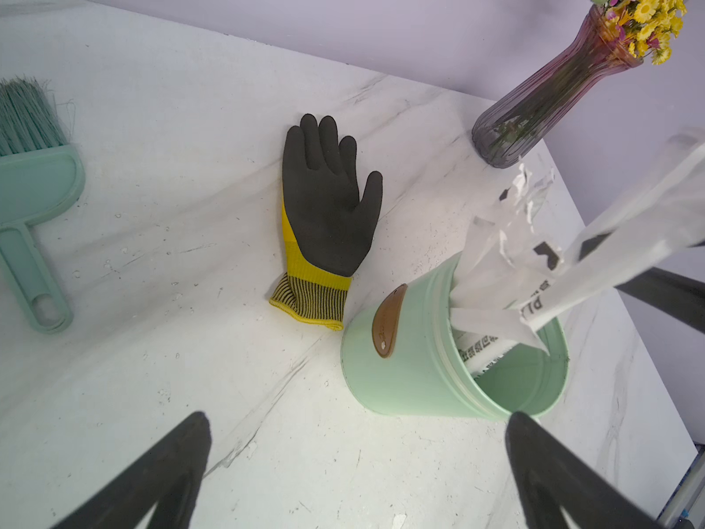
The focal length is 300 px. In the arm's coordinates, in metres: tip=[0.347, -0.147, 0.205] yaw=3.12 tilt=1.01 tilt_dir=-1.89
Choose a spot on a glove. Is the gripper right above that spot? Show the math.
Glove: pixel (328, 221)
Where the gripper would land: (264, 424)
Gap right in the image ≈ 0.038 m
Gap up in the image ≈ 0.184 m
Image right, in the arm's axes = (cos(yaw), sin(yaw)) = (cos(3.12), sin(3.12)) = (-1.000, 0.022)
Image up, in the arm's axes = (-sin(yaw), cos(yaw)) = (-0.022, -1.000)
Move = gap right × image right + gap up × image up = 0.038 × (-1.000, 0.022) + 0.184 × (-0.022, -1.000) = (-0.042, -0.183) m
Target = tip + move = (0.347, -0.147) + (-0.042, -0.183) = (0.305, -0.330) m
Distance to move = √((-0.042)² + (-0.183)²) = 0.188 m
Lined up (within 0.02 m)? 0.188 ≥ 0.02, so no
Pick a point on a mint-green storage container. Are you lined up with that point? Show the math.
Mint-green storage container: pixel (417, 382)
Where the gripper would land: (264, 424)
Gap right in the image ≈ 0.078 m
Gap up in the image ≈ 0.024 m
Image right, in the arm's axes = (cos(yaw), sin(yaw)) = (cos(3.12), sin(3.12)) = (-1.000, 0.022)
Image up, in the arm's axes = (-sin(yaw), cos(yaw)) = (-0.022, -1.000)
Move = gap right × image right + gap up × image up = 0.078 × (-1.000, 0.022) + 0.024 × (-0.022, -1.000) = (-0.079, -0.022) m
Target = tip + move = (0.347, -0.147) + (-0.079, -0.022) = (0.268, -0.169) m
Distance to move = √((-0.079)² + (-0.022)²) = 0.082 m
Lined up (within 0.02 m)? 0.082 ≥ 0.02, so no
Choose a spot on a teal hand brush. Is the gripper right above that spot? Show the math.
Teal hand brush: pixel (14, 169)
Where the gripper would land: (264, 424)
Gap right in the image ≈ -0.211 m
Gap up in the image ≈ 0.160 m
Image right, in the arm's axes = (cos(yaw), sin(yaw)) = (cos(3.12), sin(3.12)) = (-1.000, 0.022)
Image up, in the arm's axes = (-sin(yaw), cos(yaw)) = (-0.022, -1.000)
Move = gap right × image right + gap up × image up = -0.211 × (-1.000, 0.022) + 0.160 × (-0.022, -1.000) = (0.207, -0.165) m
Target = tip + move = (0.347, -0.147) + (0.207, -0.165) = (0.554, -0.312) m
Distance to move = √(0.207² + (-0.165)²) = 0.265 m
Lined up (within 0.02 m)? 0.265 ≥ 0.02, so no
